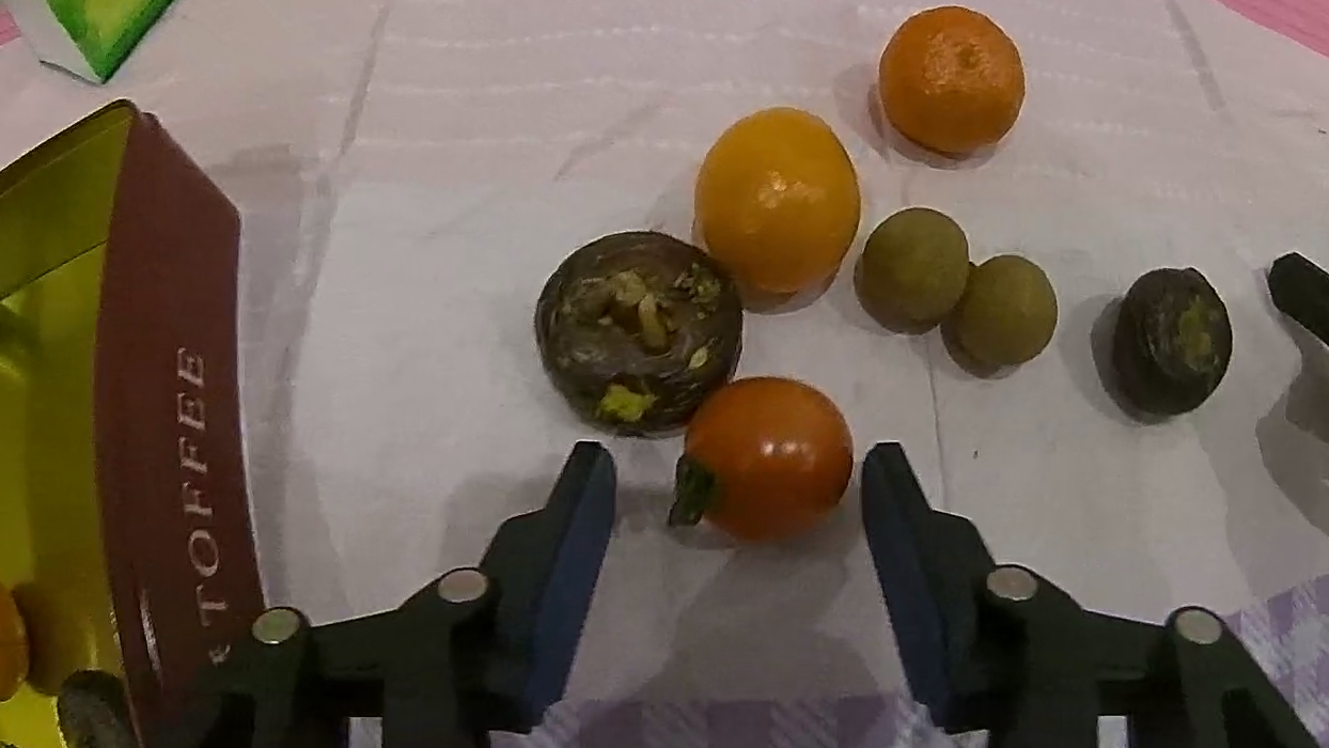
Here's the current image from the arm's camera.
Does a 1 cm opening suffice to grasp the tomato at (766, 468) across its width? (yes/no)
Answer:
no
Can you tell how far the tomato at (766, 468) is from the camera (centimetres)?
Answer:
approx. 11 cm
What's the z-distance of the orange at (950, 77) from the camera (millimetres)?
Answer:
approx. 147 mm
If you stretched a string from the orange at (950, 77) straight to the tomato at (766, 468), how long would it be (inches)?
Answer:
approx. 4 in
